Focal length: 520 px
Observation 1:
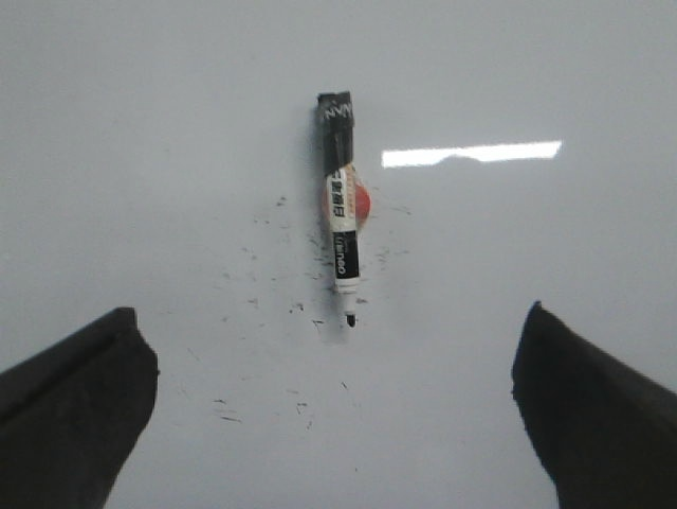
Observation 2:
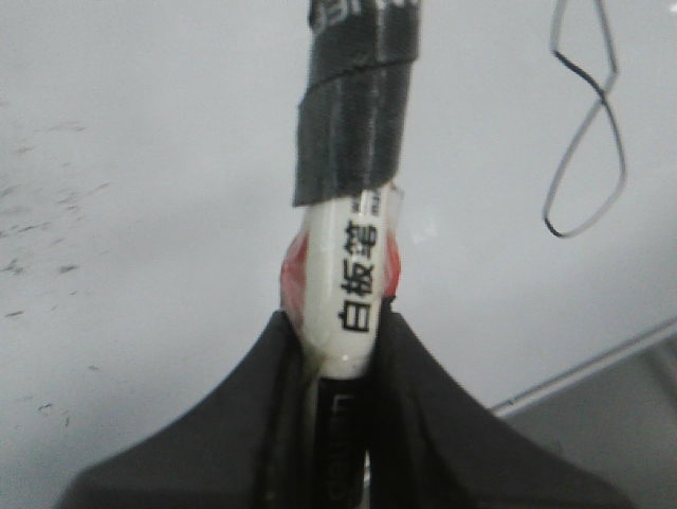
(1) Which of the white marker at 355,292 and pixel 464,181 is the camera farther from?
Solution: pixel 464,181
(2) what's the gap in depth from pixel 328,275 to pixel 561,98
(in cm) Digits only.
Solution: 18.6
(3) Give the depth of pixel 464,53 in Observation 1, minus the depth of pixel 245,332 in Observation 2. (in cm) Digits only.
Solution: 4.4
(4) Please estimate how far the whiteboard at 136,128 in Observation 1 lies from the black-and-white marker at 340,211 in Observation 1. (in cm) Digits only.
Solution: 13.9
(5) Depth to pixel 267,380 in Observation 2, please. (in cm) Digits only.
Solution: 8.6
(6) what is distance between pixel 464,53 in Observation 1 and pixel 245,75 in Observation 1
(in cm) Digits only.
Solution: 13.4
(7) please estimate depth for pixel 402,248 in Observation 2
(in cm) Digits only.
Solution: 28.8
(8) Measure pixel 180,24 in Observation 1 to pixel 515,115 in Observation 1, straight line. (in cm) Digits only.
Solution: 21.1
